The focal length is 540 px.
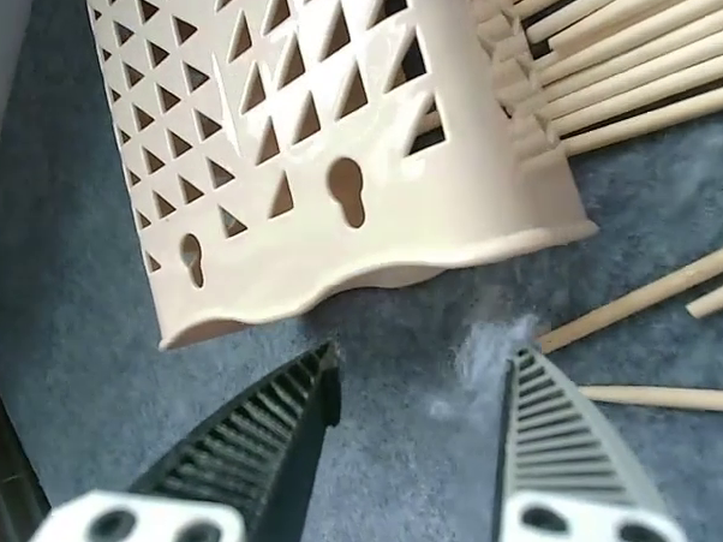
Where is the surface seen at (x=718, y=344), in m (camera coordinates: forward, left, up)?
(0.162, -0.106, -0.022)

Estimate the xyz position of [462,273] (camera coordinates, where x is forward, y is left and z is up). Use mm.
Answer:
(211, -39, -1)

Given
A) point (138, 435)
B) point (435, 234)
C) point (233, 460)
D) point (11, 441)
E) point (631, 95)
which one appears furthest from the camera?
point (11, 441)

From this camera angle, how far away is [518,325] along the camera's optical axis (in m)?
0.200

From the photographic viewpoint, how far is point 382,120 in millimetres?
146

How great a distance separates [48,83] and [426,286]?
0.329m

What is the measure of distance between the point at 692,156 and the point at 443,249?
0.083m

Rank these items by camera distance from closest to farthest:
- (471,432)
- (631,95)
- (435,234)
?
(435,234) → (631,95) → (471,432)

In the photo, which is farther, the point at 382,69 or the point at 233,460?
the point at 382,69

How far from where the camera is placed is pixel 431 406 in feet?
0.753

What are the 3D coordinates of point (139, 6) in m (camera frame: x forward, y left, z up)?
(0.214, 0.088, 0.105)

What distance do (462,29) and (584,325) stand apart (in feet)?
0.337

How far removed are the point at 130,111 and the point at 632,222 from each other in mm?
197

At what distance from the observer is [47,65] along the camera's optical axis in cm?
38.1

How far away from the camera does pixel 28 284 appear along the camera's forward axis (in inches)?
18.21

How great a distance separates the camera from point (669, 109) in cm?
15.8

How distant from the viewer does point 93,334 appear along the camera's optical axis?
0.405 meters

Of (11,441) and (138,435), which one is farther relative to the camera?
(11,441)

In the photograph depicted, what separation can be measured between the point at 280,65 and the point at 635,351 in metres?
0.146

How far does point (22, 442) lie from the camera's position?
0.527 metres

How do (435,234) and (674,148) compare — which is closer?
(435,234)

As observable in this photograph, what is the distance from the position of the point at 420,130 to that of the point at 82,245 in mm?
337

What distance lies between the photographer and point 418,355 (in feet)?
0.752
